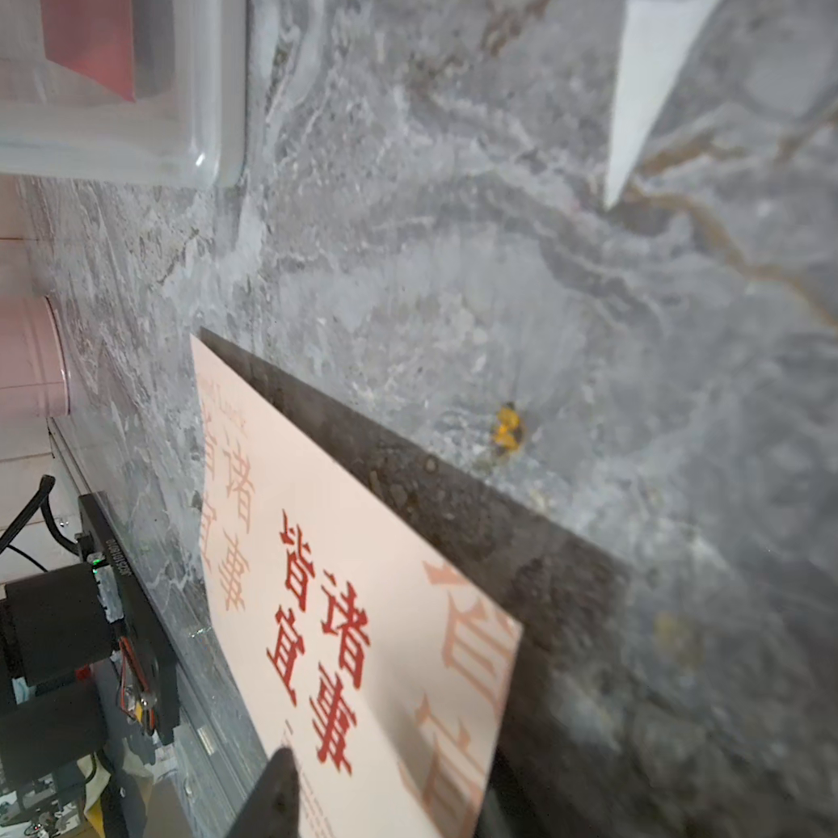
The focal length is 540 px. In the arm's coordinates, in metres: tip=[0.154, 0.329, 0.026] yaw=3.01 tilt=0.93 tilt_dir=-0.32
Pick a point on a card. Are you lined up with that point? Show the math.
Card: pixel (358, 629)
Spot straight below the gripper: (406, 769)
Offset right in the image ~ -0.018 m
Offset up in the image ~ 0.017 m
Image right, in the arm's axes = (cos(yaw), sin(yaw)) = (cos(3.01), sin(3.01)) = (-0.991, 0.131)
Image up, in the arm's axes = (-sin(yaw), cos(yaw)) = (-0.131, -0.991)
Move = offset right * image right + offset up * image up = -0.018 * (-0.991, 0.131) + 0.017 * (-0.131, -0.991) = (0.016, -0.019) m
Target = tip + move = (0.154, 0.329) + (0.016, -0.019) = (0.170, 0.310) m
Length of the move = sqrt(0.016**2 + (-0.019)**2) = 0.025 m
Lined up (within 0.02 m)? 0.025 >= 0.02, so no
